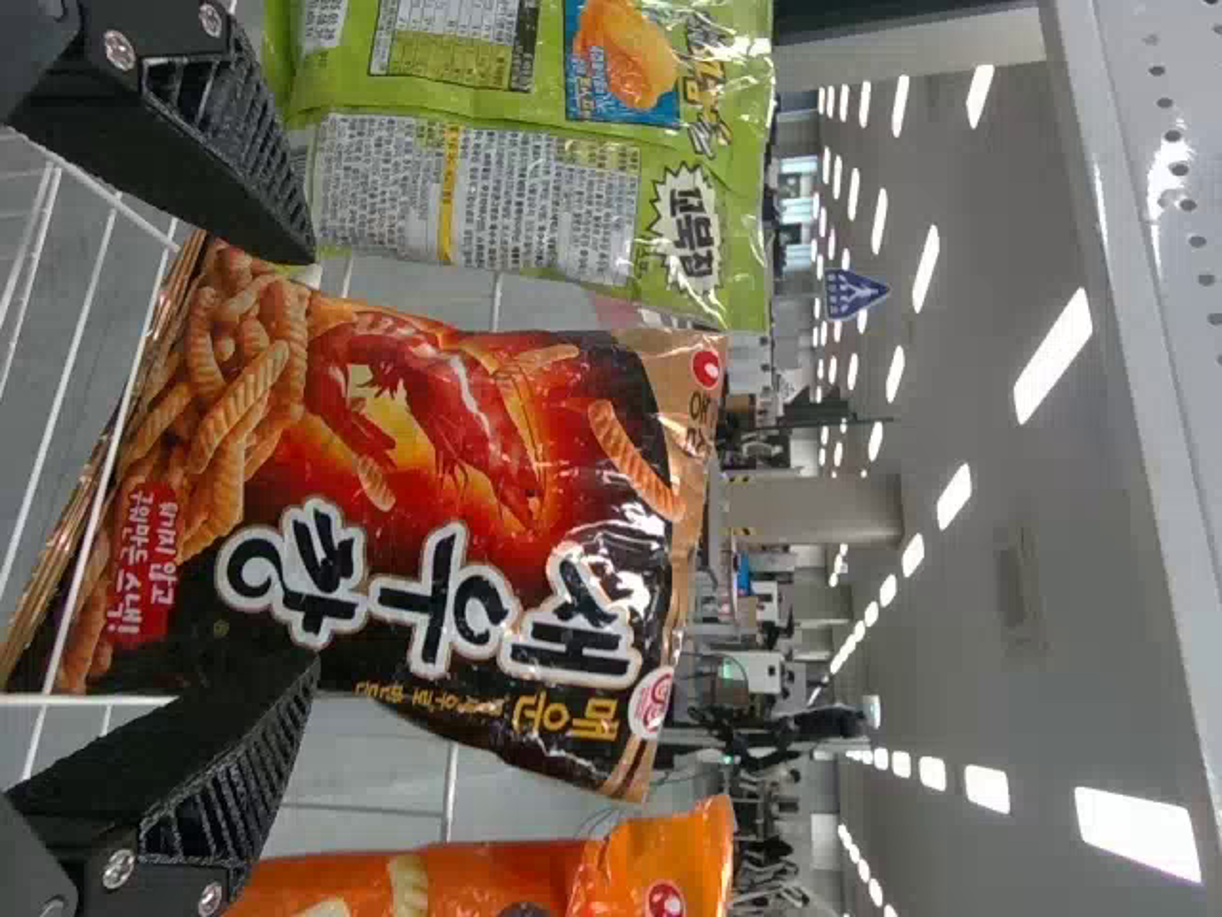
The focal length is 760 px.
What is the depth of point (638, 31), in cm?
32.4
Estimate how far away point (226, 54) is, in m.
0.12
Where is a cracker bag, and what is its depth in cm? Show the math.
Pixel: (443, 507)
Opposite edges: (116, 465), (690, 573)
Size in pixels = sqrt((690 - 116)**2 + (573 - 465)**2) = 584 px
Real size ~ 19.9 cm
Depth = focal length * real size / size in pixels = 760 * 19.9 / 584 = 25.9 cm
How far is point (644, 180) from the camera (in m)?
0.31
